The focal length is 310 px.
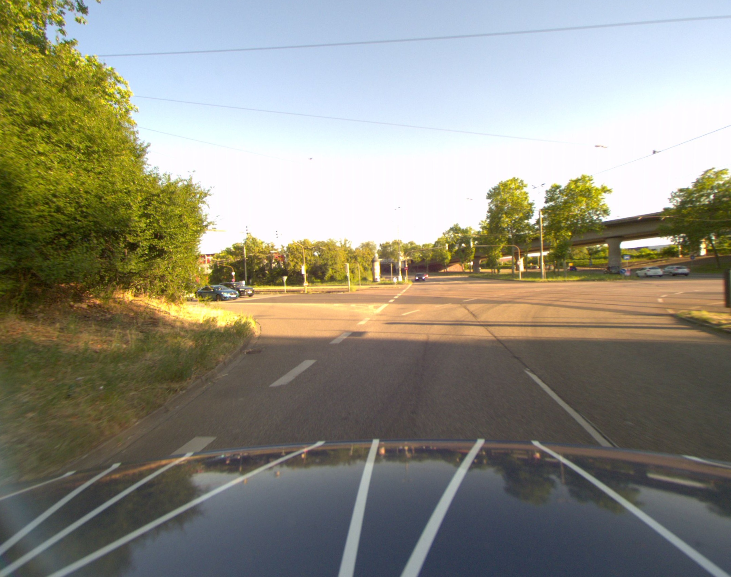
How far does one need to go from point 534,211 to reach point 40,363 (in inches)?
2332

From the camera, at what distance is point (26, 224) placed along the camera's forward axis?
551 centimetres

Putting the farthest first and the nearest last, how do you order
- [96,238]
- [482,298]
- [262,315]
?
1. [482,298]
2. [262,315]
3. [96,238]

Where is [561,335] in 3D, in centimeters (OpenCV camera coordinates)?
(472, 113, 727)

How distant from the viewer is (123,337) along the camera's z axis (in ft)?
24.4

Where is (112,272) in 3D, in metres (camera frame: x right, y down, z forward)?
(-5.87, -0.37, 7.46)

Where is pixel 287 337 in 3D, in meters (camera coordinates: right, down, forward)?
(-2.39, 1.51, 9.67)

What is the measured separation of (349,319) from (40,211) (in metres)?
8.99

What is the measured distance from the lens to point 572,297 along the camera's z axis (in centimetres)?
1572

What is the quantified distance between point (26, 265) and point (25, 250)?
59cm

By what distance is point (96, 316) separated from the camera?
8.48m

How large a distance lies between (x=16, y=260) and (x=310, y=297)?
77.0ft

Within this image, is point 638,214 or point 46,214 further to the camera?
point 638,214

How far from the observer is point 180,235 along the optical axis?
9322 mm

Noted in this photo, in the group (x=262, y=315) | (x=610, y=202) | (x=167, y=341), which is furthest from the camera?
(x=610, y=202)

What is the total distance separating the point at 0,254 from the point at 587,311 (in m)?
14.9

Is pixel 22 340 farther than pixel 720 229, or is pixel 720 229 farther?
pixel 720 229

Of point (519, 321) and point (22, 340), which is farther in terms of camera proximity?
point (519, 321)

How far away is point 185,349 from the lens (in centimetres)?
712

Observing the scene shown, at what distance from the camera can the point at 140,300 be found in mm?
12679

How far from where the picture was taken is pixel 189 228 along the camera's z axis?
34.0 feet

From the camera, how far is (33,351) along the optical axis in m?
5.41

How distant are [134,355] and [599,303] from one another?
1577 cm
